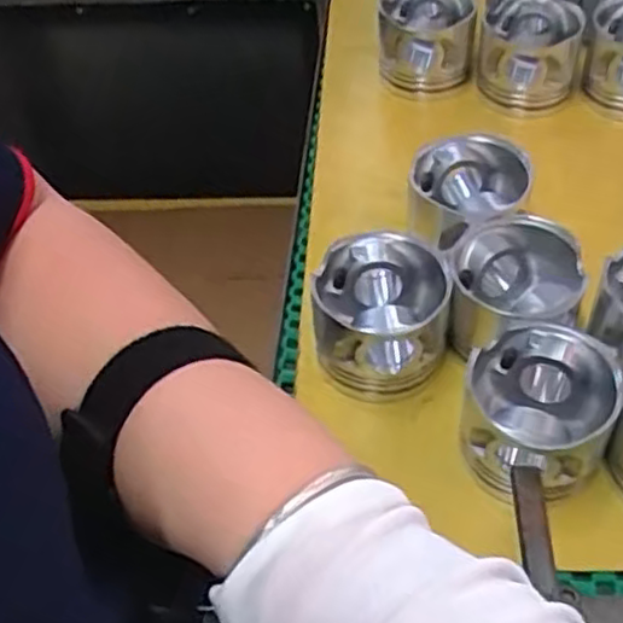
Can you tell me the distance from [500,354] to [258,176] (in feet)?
2.96

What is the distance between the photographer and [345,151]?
28.18 inches

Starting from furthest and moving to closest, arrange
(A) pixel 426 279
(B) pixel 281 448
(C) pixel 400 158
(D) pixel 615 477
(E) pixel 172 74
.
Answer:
(E) pixel 172 74, (C) pixel 400 158, (A) pixel 426 279, (D) pixel 615 477, (B) pixel 281 448

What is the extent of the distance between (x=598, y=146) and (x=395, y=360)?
34.4cm

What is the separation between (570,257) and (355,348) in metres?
0.17

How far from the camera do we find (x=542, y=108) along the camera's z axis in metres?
0.72

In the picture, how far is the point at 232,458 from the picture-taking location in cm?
26.0

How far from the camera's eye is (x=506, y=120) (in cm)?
72.7

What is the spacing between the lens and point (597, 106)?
716 mm

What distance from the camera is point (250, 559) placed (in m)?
0.24

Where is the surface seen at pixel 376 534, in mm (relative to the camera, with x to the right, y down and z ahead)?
(19, 67, 243)

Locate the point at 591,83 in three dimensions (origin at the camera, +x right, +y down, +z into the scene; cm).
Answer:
(24.7, -20.2, 70.3)

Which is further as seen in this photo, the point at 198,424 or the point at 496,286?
the point at 496,286

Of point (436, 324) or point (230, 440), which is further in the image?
point (436, 324)

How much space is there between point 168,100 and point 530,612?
3.978 ft

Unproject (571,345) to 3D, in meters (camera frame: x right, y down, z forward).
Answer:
(0.156, 0.021, 0.477)

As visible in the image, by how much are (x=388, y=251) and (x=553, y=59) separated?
0.857 ft

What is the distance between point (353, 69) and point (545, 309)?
1.214ft

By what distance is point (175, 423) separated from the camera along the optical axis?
0.884 ft

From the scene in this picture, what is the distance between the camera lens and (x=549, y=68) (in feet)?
2.23

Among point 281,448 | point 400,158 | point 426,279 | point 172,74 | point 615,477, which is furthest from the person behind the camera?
point 172,74

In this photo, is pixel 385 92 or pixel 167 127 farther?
pixel 167 127

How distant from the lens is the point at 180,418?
0.884 ft
